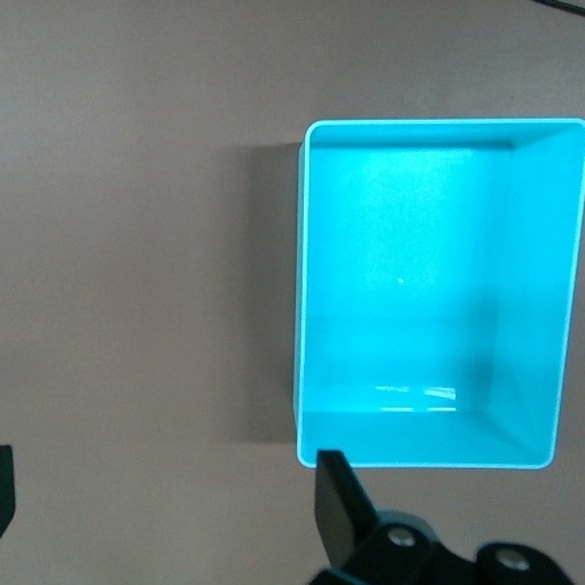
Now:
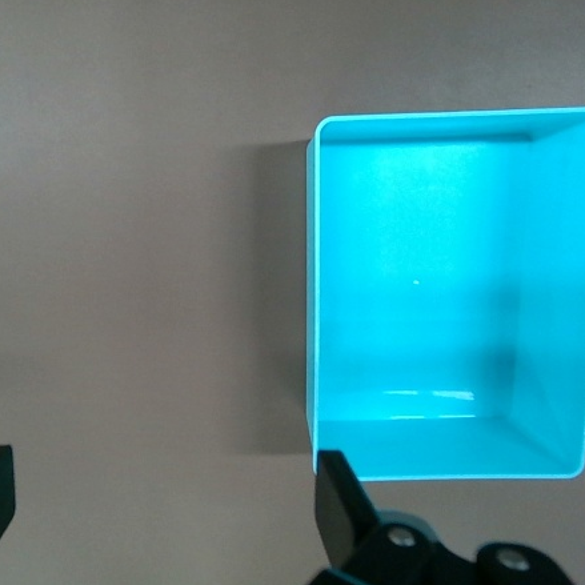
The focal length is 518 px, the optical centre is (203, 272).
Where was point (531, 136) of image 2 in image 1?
[511, 144]
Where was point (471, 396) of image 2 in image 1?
[452, 391]
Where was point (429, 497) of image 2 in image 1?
[410, 488]
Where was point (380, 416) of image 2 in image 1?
[364, 409]
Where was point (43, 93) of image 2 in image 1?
[49, 92]
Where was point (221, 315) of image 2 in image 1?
[214, 308]
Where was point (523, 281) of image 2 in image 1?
[502, 283]
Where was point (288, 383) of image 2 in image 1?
[277, 375]
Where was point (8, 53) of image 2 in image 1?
[17, 53]
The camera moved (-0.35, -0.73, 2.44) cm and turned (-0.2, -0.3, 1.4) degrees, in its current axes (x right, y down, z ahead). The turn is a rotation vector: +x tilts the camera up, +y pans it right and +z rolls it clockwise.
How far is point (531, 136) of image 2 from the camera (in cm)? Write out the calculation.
Match in image 1: (511, 144)
Lens distortion: small
Corrected for the turn = (511, 144) rotated by (0.2, 0.3, -1.4) degrees = (512, 134)
Parallax in x = 512 − 531 = -19 px
Pixels from centre = 512 − 203 = 309 px
Depth = (focal length × move right − pixels from centre × move ahead) ÷ parallax = (518 × (-0.35) − 309 × 2.44) ÷ (-19) = (-181.3 − 753.96) ÷ (-19) = -935.26 ÷ (-19) = 49.2 cm
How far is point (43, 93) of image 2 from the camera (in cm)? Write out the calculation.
Match in image 1: (49, 92)
Lens distortion: small
Corrected for the turn = (49, 92) rotated by (0.2, 0.3, -1.4) degrees = (47, 94)
Parallax in x = 47 − 43 = 4 px, too small to triangulate
Estimated depth ≈ 51.3 cm
